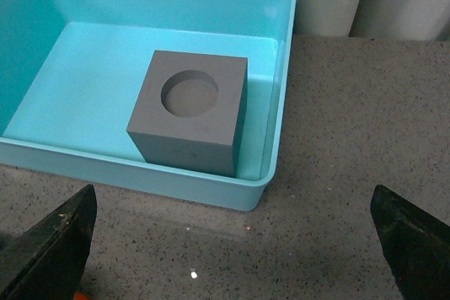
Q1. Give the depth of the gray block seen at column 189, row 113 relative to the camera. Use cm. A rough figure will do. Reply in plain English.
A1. Its depth is about 29 centimetres.

